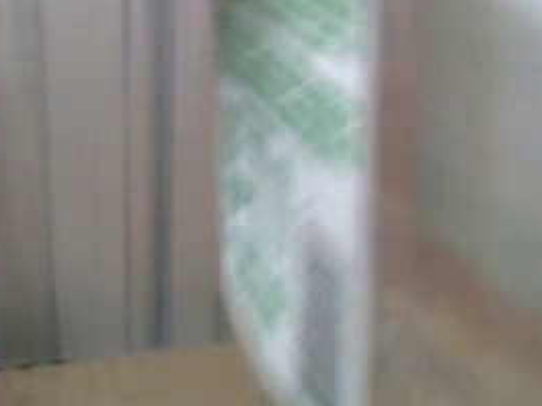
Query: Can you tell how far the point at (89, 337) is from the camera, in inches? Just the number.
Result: 34.3
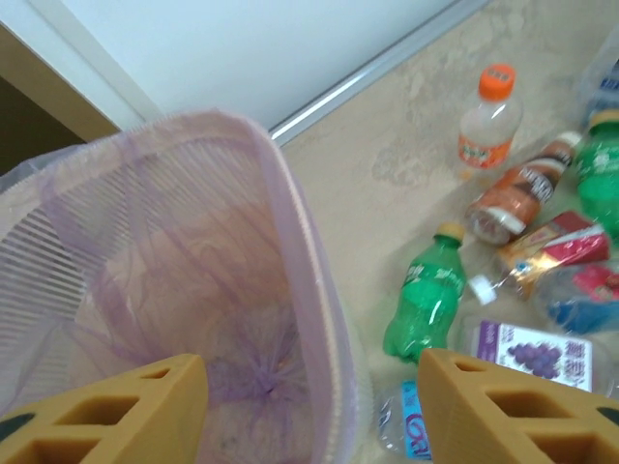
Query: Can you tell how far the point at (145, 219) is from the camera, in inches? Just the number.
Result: 12.1
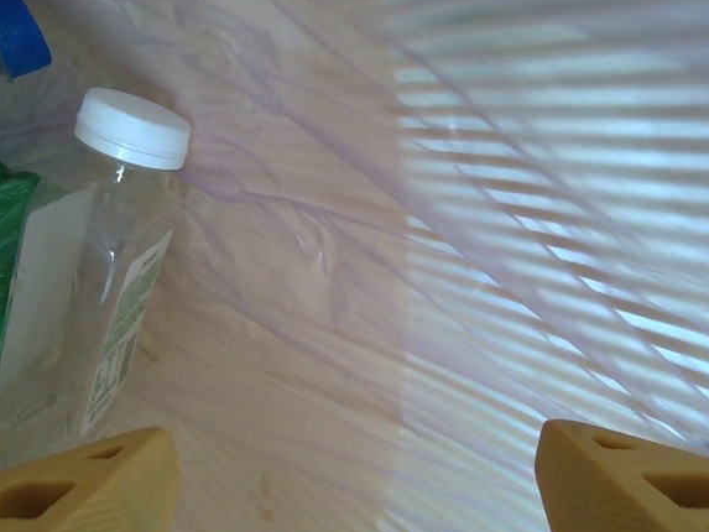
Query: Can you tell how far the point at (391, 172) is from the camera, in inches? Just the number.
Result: 5.0
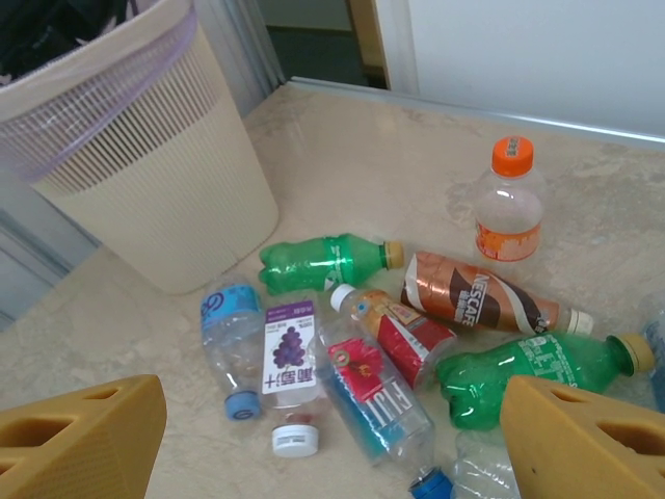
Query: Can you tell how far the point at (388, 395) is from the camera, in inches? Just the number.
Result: 12.8
